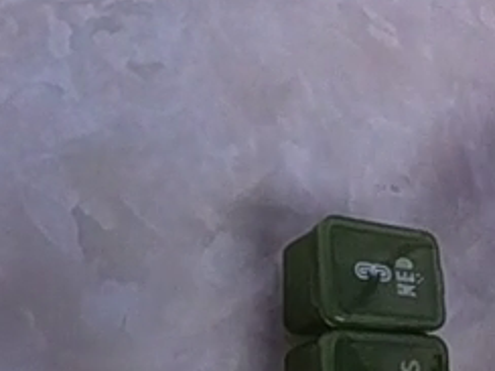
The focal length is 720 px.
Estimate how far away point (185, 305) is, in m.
0.185
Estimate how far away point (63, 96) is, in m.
0.197
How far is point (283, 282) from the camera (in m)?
0.198
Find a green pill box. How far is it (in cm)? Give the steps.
Position in the image: (356, 274)
Opposite edges: (364, 221), (364, 329)
Apparent size = 329 - 221 = 108 px
Real size ≈ 2.8 cm
Depth = focal length * real size / apparent size = 720 * 2.8 / 108 = 18.7 cm
